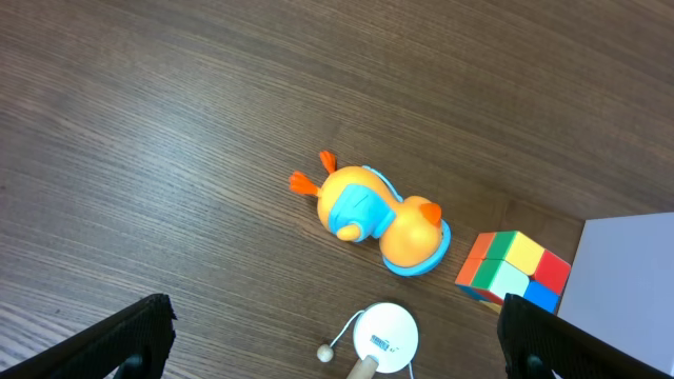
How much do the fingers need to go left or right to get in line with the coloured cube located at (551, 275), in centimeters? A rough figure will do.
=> Something like 15 cm right.
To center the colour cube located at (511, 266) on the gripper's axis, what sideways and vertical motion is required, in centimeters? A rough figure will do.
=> Move the gripper 12 cm right and 8 cm down.
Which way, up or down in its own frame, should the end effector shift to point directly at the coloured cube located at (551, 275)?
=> You'd move down.
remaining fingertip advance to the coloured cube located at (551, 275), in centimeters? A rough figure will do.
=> Around 12 cm to go.
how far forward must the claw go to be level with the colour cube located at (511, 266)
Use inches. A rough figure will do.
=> Looks like 5 in.
